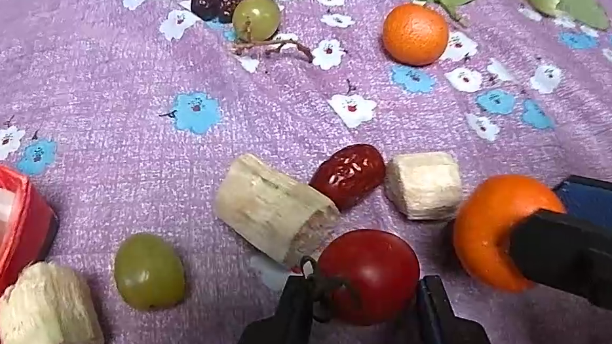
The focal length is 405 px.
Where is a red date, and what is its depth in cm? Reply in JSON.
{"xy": [350, 173], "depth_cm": 14.3}
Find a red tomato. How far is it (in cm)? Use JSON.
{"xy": [373, 274], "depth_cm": 10.7}
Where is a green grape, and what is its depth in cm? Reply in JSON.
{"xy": [256, 16], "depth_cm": 19.4}
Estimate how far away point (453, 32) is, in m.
0.228
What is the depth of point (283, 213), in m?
0.120
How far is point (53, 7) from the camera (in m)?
0.210
